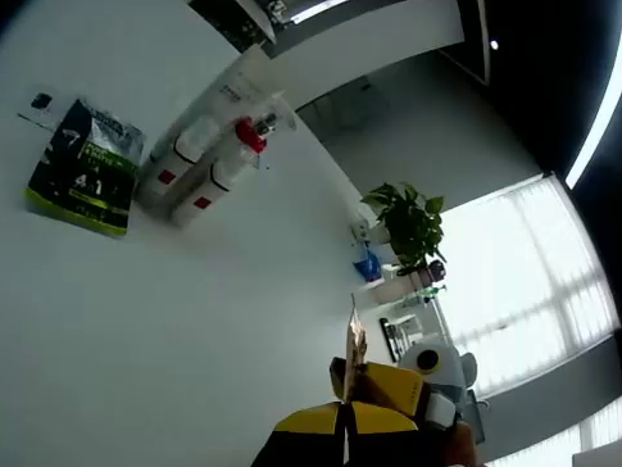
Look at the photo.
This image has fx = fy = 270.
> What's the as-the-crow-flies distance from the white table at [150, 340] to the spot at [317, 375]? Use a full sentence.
The distance separating the white table at [150, 340] and the spot at [317, 375] is roughly 0.9 ft.
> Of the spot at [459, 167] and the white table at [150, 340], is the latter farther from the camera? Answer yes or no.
No
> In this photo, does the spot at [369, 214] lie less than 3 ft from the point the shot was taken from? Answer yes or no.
No
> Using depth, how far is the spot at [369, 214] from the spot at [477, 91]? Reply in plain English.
Straight-line distance, the spot at [369, 214] to the spot at [477, 91]: 7.9 ft.
